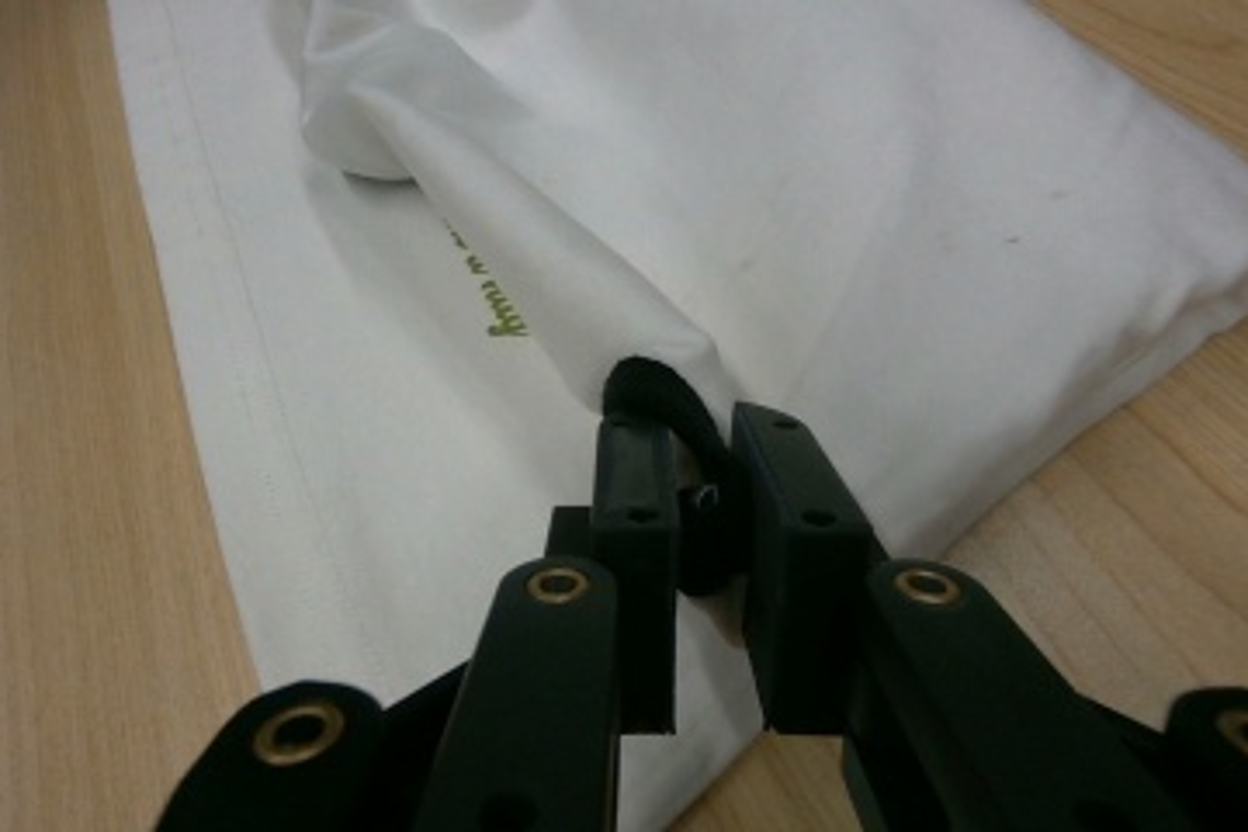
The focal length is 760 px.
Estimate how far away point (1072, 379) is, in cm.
10.9
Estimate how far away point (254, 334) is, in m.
0.17
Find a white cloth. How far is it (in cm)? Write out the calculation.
Location: (854, 202)
Opposite edges: (178, 350), (1190, 350)
Size in the image = 1190 - 178 = 1012 px
Physical size ≈ 20.8 cm
Depth = focal length · physical size / size in the image = 760 · 20.8 / 1012 = 15.6 cm
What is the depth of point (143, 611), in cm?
14.0
